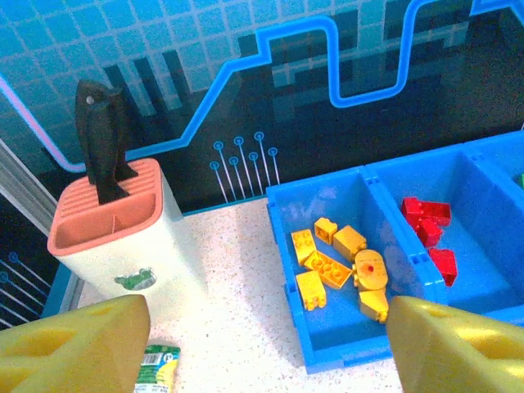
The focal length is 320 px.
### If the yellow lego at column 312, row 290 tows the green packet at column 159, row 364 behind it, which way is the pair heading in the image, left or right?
right

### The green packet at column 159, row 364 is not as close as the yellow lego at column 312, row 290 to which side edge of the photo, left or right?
right

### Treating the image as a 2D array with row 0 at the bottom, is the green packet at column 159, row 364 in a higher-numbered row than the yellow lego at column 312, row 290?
no

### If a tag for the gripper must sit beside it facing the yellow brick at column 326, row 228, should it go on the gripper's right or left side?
right

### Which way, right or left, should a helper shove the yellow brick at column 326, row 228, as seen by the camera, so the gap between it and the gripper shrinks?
left

